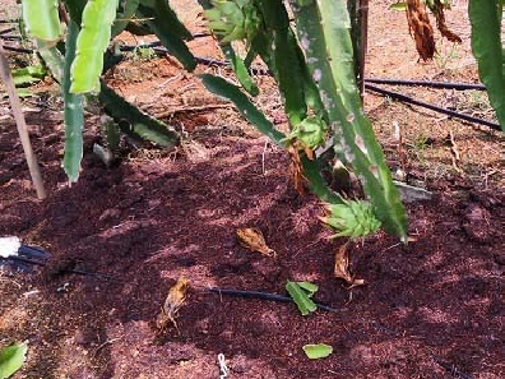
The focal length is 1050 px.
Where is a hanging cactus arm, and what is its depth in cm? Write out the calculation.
Pixel: (72, 112)
Opposite edges: (70, 22), (73, 181)
Apparent span = √((73 - 70)² + (181 - 22)²) = 159 px
Actual span ≈ 25.3 cm
Depth = focal length × actual span / apparent span = 1050 × 25.3 / 159 = 167.1 cm
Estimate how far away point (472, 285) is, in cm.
184.2
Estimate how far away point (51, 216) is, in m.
2.140
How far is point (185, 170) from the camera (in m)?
2.274
